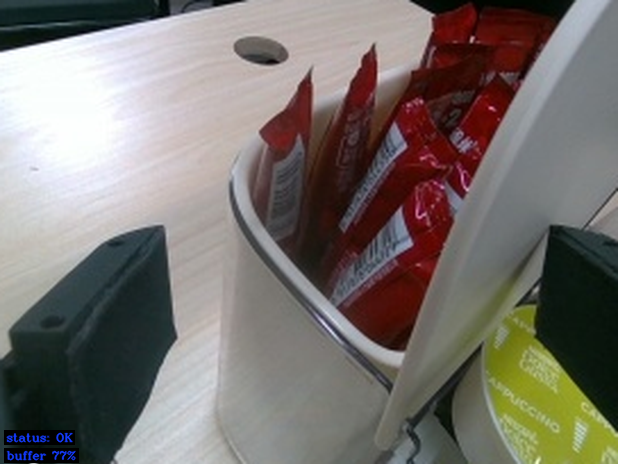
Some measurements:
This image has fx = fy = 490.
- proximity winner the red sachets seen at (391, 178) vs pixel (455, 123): The red sachets seen at (391, 178)
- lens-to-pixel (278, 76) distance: 0.412 meters
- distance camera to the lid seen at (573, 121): 0.064 meters
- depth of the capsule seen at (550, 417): 0.120 meters
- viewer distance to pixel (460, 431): 0.136 meters
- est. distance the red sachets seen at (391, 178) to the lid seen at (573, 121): 0.066 meters
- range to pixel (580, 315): 0.081 meters
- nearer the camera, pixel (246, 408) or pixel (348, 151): Pixel (348, 151)
